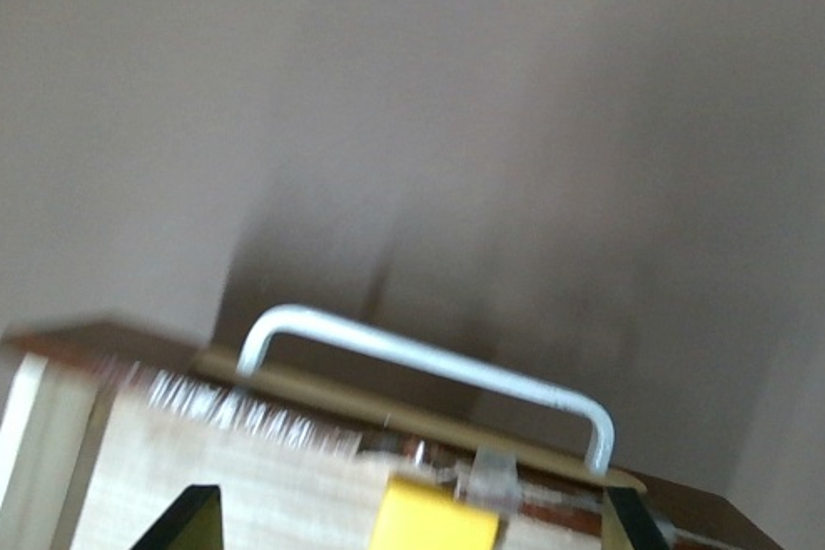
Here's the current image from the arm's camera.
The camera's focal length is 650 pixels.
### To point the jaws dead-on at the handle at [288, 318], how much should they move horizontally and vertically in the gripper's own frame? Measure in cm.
You'd move 6.7 cm left and 2.2 cm up.

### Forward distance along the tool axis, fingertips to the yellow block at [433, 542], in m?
0.113 m forward.

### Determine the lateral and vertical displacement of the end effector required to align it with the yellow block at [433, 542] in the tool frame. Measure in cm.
It's 0.1 cm right and 7.3 cm down.

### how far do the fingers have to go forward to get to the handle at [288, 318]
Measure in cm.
It's 13.9 cm.

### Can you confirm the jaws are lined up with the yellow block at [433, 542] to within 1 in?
no

